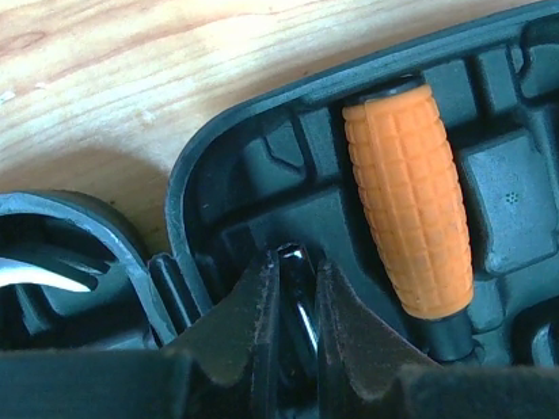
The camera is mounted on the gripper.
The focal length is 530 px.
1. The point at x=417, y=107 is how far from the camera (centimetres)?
It's 12.2 centimetres away.
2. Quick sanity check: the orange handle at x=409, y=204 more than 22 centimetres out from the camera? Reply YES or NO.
NO
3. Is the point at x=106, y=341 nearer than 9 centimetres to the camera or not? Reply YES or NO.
NO
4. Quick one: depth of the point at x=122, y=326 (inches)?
Depth: 5.5 inches.
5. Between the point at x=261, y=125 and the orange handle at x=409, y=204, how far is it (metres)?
Somewhere around 0.041 metres.
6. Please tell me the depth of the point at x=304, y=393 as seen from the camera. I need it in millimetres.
Maybe 139 millimetres.
